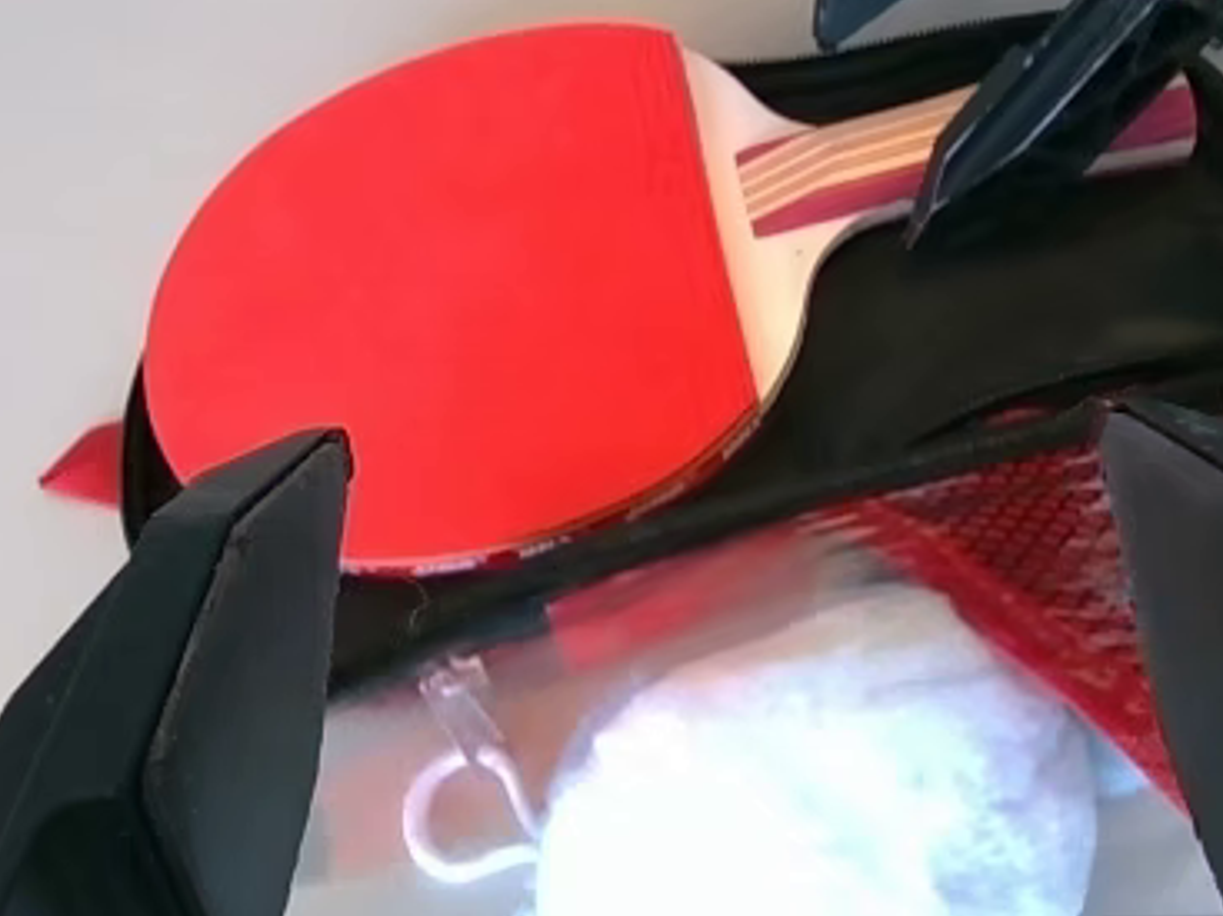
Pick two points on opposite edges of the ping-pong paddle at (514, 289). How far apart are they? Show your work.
Real size ≈ 17.5 cm
Edge pixels: (151, 411), (929, 152)
Size in pixels = sqrt((929 - 151)^2 + (411 - 152)^2) = 820 px
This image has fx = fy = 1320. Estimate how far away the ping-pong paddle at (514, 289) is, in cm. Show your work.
Distance = focal length * real size / size in pixels = 1320 * 17.5 / 820 = 28.2 cm
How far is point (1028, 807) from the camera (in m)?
0.197
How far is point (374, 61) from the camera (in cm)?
36.2
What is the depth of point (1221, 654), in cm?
9.9
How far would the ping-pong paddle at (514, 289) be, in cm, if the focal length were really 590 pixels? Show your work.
Distance = focal length * real size / size in pixels = 590 * 17.5 / 820 = 12.6 cm
